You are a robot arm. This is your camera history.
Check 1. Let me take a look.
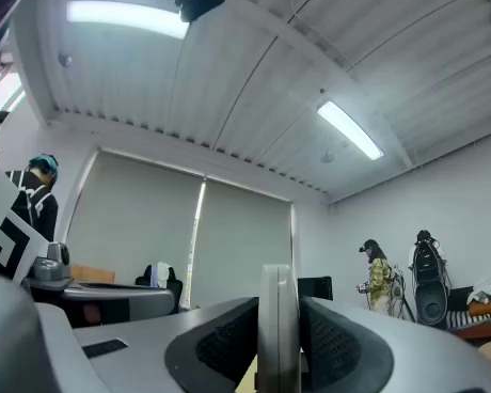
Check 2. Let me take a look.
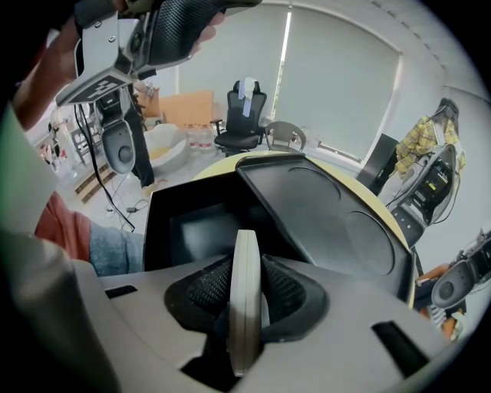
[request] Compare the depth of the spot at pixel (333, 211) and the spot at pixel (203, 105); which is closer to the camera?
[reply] The spot at pixel (333, 211) is the nearer one.
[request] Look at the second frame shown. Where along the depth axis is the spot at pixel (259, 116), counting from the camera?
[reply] Roughly 1.64 metres.
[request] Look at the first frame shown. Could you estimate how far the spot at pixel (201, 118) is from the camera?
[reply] About 2.42 metres.
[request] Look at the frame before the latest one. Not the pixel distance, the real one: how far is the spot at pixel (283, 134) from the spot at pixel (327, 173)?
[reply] It's about 1.43 metres.
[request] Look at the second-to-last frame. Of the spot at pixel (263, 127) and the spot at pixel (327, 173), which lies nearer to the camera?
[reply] The spot at pixel (263, 127) is nearer the lens.
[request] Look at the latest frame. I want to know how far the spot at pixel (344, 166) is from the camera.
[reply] Roughly 1.84 metres from the viewpoint.
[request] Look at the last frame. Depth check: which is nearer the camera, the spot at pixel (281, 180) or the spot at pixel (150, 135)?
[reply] The nearer one is the spot at pixel (281, 180).
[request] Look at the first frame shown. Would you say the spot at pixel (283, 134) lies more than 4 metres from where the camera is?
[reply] nope
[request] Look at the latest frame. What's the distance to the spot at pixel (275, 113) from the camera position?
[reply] About 1.82 metres.
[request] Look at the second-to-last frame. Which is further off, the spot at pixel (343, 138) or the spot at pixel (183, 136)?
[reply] The spot at pixel (183, 136) is further.
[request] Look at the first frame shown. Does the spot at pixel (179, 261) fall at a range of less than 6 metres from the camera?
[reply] yep
